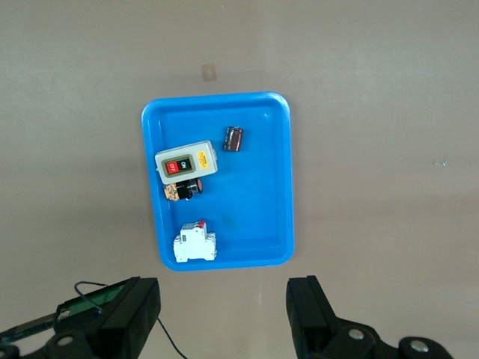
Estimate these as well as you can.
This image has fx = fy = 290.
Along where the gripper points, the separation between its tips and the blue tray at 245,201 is 411mm.
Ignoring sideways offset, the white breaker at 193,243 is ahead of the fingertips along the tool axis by 383mm.
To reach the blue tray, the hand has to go right.
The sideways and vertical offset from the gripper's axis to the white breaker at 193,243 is 83mm to the left and 88mm down.
